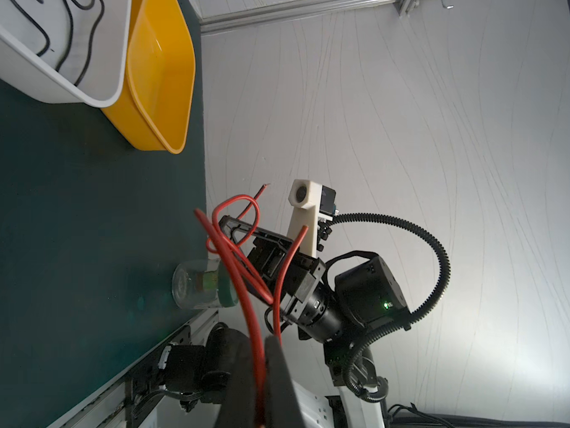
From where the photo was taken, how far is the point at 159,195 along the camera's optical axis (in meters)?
0.472

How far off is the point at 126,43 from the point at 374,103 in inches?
25.03

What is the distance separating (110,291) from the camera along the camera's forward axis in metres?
0.339

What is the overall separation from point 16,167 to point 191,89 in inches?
12.32

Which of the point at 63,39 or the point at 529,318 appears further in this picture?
the point at 529,318

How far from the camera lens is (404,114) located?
75.6cm

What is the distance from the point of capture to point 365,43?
2.524ft

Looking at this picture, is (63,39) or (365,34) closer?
(63,39)

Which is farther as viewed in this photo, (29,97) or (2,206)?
(29,97)

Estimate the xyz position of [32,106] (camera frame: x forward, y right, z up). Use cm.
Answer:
(23.6, -24.0, 9.5)

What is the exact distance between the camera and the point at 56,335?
0.856ft

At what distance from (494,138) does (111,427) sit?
921 mm

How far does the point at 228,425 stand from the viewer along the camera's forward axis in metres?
0.063

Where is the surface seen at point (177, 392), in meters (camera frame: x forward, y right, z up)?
(0.417, -0.161, -0.246)

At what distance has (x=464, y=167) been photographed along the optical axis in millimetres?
741

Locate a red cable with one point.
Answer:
[249, 309]

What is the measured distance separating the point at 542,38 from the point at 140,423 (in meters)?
1.122

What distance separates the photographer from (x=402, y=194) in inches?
29.46
